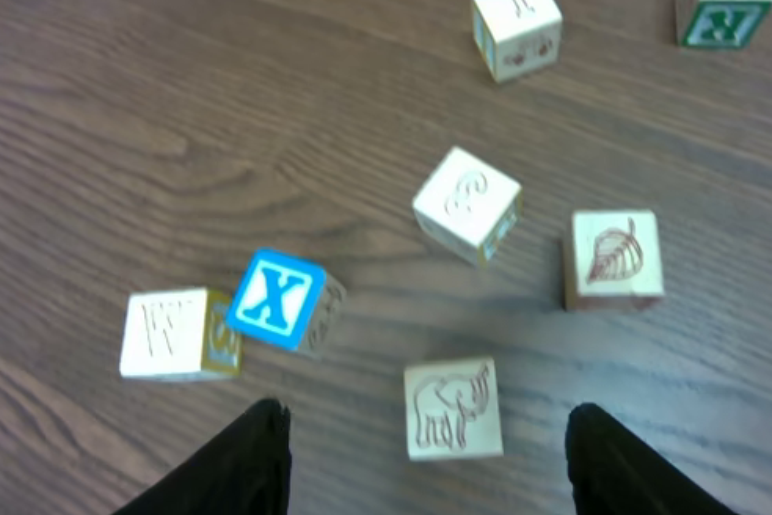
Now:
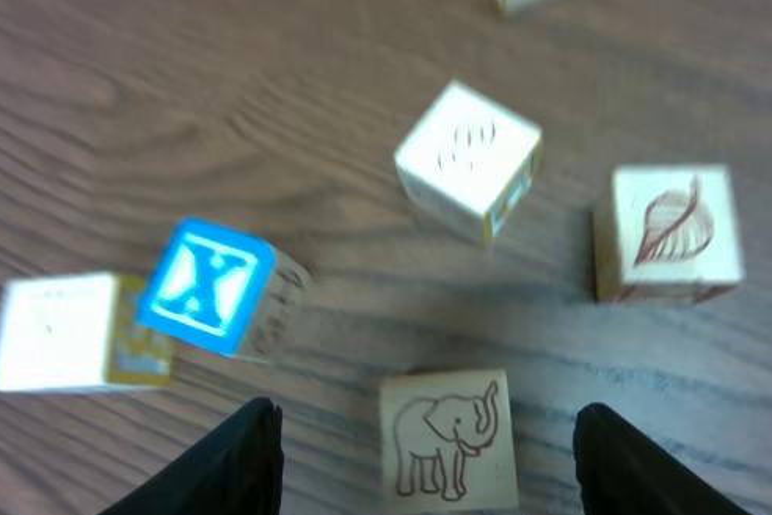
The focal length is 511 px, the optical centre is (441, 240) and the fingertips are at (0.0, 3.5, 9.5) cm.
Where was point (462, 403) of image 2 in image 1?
[462, 382]
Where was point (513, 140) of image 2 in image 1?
[500, 191]
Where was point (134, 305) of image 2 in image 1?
[219, 313]
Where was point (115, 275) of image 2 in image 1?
[207, 290]
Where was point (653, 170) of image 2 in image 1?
[601, 212]
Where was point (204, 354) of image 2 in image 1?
[267, 350]
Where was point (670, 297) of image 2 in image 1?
[617, 306]
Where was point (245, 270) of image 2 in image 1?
[304, 287]
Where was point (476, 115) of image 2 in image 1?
[473, 172]
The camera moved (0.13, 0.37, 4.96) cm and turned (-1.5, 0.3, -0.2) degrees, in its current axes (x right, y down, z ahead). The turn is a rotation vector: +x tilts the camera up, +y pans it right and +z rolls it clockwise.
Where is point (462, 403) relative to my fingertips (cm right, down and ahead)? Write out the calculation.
In image 1: (462, 382)
Lens distortion: small
Corrected for the turn = (462, 382) rotated by (1.5, -0.3, 0.2) degrees = (459, 368)
Disparity in y = 368 - 403 = -35 px
Pixels from centre = 368 - 240 = 128 px
Depth = (focal length × move down - pixels from centre × move ahead) / disparity = (511 × 0.37 - 128 × 4.96) / (-35) = (189.07 - 634.88) / (-35) = -445.81 / (-35) = 12.7 cm
Right of the camera = (x - centre x) × depth / focal length = (462 - 441) × 12.7 / 511 = 0.5 cm
Down from the camera = (y - centre y) × depth / focal length = (403 - 240) × 12.7 / 511 = 4.1 cm
Offset = (right, down, depth) - fingertips = (0.5, 4.1, 12.7) - (0.0, 3.5, 9.5) = (0.5, 0.6, 3.2) cm
Would the fingertips close on that exact spot? no
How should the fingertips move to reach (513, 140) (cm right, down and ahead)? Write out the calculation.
In image 1: (500, 191)
Lens distortion: small
Corrected for the turn = (500, 191) rotated by (1.5, -0.3, 0.2) degrees = (498, 178)
Disparity in y = 178 - 140 = 38 px
Pixels from centre = 178 - 240 = -62 px
Depth = (focal length × move down - pixels from centre × move ahead) / disparity = (511 × 0.37 - (-62) × 4.96) / 38 = (189.07 - (-307.52)) / 38 = 496.59 / 38 = 13.1 cm
Right of the camera = (x - centre x) × depth / focal length = (513 - 441) × 13.1 / 511 = 1.8 cm
Down from the camera = (y - centre y) × depth / focal length = (140 - 240) × 13.1 / 511 = -2.6 cm
Offset = (right, down, depth) - fingertips = (1.8, -2.6, 13.1) - (0.0, 3.5, 9.5) = (1.8, -6.1, 3.6) cm
Would the fingertips close on that exact spot? no
